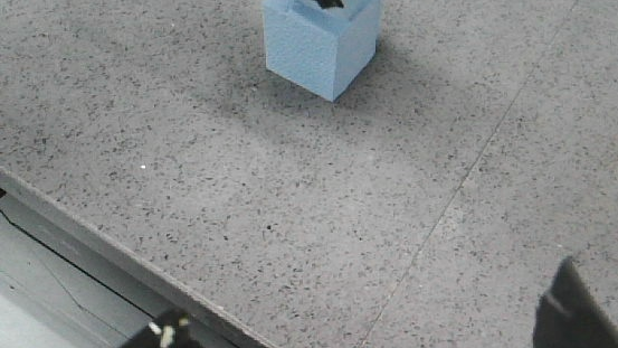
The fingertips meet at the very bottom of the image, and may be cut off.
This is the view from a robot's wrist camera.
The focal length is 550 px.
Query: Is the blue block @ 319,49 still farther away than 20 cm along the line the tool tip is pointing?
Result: Yes.
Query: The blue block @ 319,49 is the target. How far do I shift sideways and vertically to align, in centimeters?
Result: 3 cm to the left, then 3 cm up.
